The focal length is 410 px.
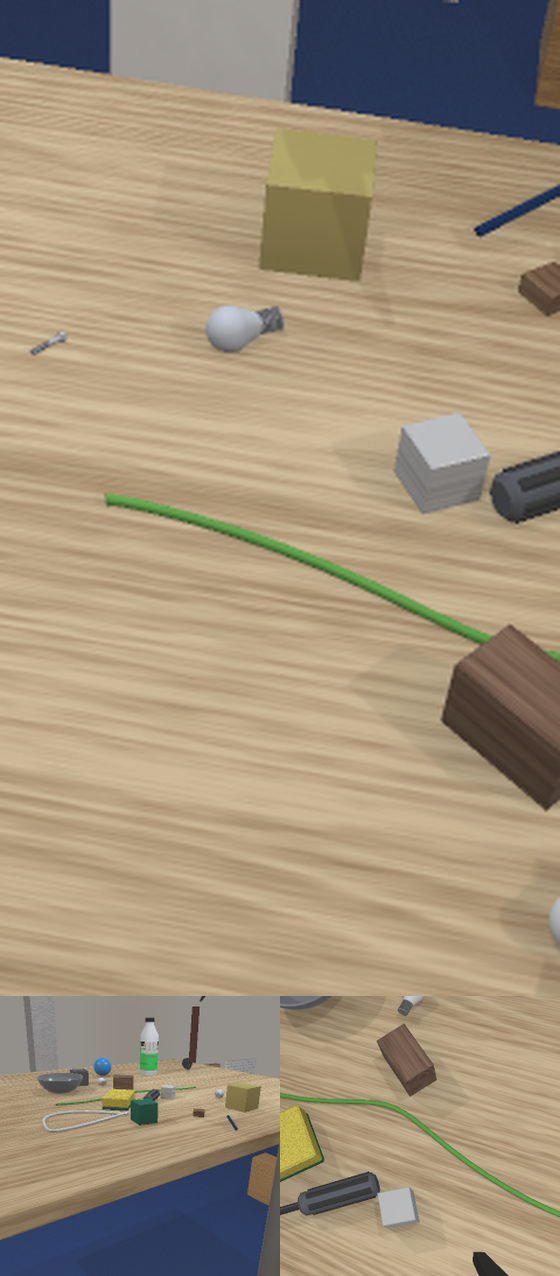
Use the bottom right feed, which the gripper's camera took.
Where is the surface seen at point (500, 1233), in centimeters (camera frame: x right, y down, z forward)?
(6.8, 8.3, 35.9)

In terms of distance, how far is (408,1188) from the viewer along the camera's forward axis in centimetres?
35.1

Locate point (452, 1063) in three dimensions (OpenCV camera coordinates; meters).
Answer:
(0.032, -0.072, 0.409)

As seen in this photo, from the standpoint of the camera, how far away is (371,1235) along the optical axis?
1.219ft

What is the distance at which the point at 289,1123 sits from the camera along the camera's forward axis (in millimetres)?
383

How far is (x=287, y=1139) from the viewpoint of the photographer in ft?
1.242

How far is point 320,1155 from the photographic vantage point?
388 mm

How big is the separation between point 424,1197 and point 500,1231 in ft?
0.233

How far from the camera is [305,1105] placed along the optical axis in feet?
1.366

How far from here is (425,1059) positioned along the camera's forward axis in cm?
37.3

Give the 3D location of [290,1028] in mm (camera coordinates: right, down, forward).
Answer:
(-145, -120, 445)

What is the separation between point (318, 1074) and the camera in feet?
1.393

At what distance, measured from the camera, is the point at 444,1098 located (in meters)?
0.399
